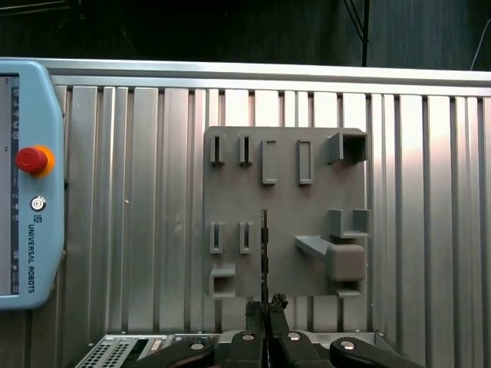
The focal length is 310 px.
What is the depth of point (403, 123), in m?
0.409
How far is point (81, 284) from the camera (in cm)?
38.2
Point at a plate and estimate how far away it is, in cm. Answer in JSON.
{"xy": [284, 146], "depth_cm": 39.3}
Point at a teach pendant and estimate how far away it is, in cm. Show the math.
Pixel: (31, 185)
Endpoints: (32, 61), (32, 308)
Size in the image = 308 - 61 = 247 px
True size ≈ 29.0 cm
Depth = focal length * true size / size in the image = 310 * 29.0 / 247 = 36.4 cm
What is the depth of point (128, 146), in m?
0.392
